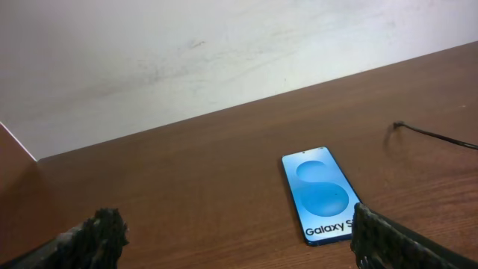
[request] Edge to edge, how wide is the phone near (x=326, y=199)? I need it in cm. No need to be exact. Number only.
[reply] 7
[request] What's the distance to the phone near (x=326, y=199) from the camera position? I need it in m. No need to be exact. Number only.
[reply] 0.30
